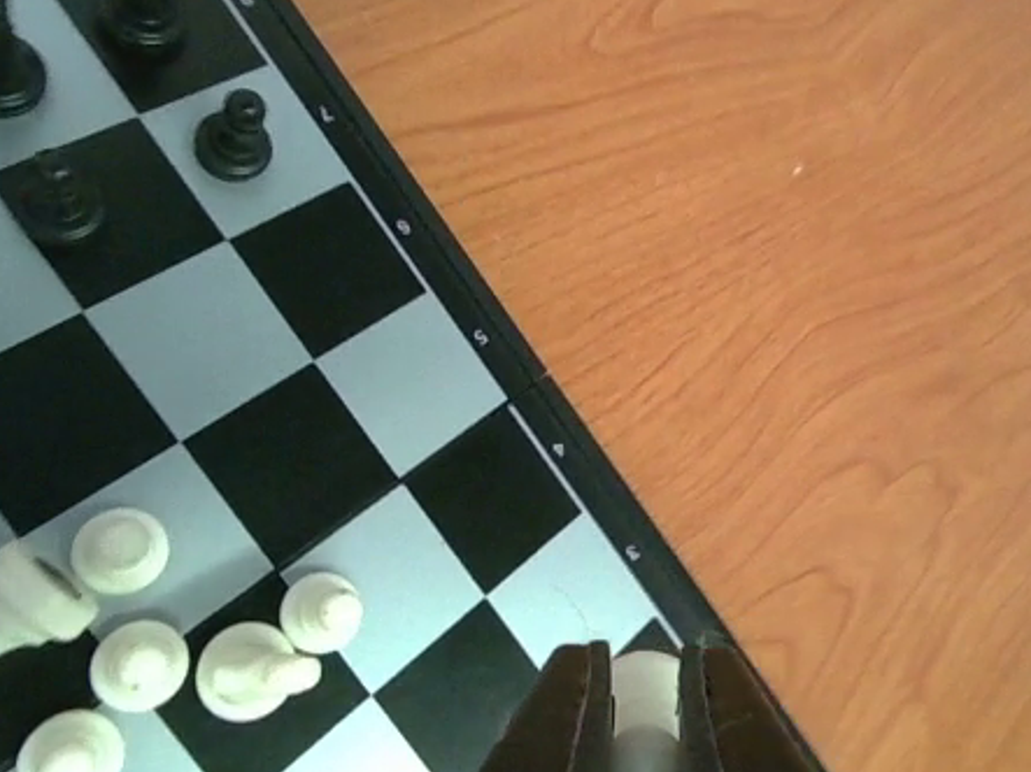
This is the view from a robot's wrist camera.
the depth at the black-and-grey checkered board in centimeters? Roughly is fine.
Somewhere near 19 cm.
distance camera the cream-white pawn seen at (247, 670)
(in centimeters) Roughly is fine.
I'd say 17 cm.
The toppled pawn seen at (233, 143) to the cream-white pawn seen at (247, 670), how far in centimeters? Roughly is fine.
I'd say 11 cm.
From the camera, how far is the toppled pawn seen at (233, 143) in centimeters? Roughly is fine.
19 cm from the camera.
